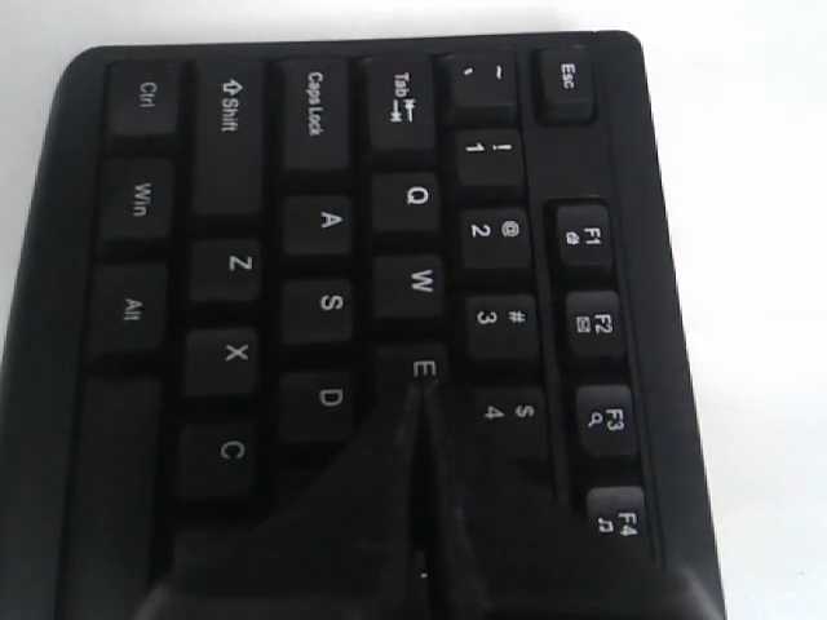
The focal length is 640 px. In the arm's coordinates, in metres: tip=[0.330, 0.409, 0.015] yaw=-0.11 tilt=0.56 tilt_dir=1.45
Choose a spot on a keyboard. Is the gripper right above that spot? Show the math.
Keyboard: at (279, 231)
Where the gripper would land: (418, 460)
Gap right in the picture ≈ -0.031 m
Gap up in the picture ≈ 0.048 m
Picture right, in the arm's axes = (cos(yaw), sin(yaw)) = (cos(-0.11), sin(-0.11)) = (0.994, -0.110)
Picture up, in the arm's axes = (-sin(yaw), cos(yaw)) = (0.110, 0.994)
Move = gap right × picture right + gap up × picture up = -0.031 × (0.994, -0.110) + 0.048 × (0.110, 0.994) = (-0.026, 0.051) m
Goal = tip + move = (0.330, 0.409) + (-0.026, 0.051) = (0.304, 0.460) m
Length of the move = √((-0.026)² + 0.051²) = 0.057 m
Lined up (within 0.02 m)? 0.057 ≥ 0.02, so no
